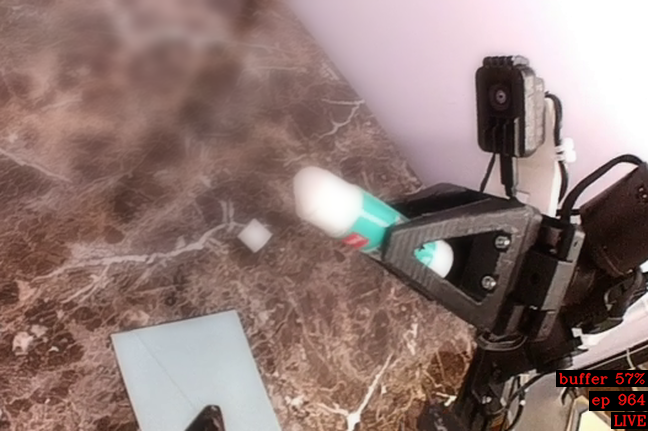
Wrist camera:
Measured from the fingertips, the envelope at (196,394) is 8.9 inches away.
